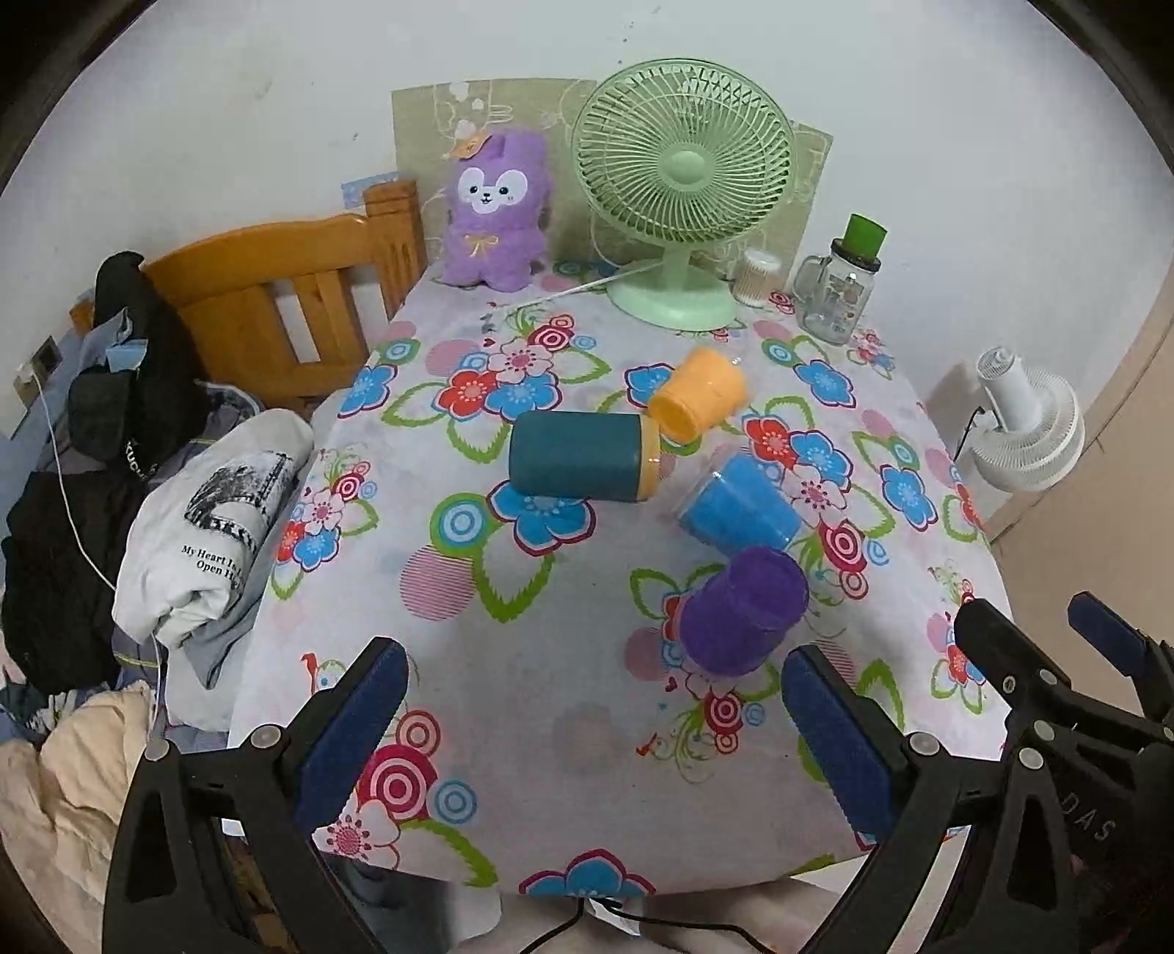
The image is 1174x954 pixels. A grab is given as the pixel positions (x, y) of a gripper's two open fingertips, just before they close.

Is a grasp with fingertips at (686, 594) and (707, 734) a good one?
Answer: No

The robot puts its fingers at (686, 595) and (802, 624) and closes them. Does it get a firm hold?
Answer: Yes

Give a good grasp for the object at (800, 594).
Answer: [[699, 567], [788, 658]]

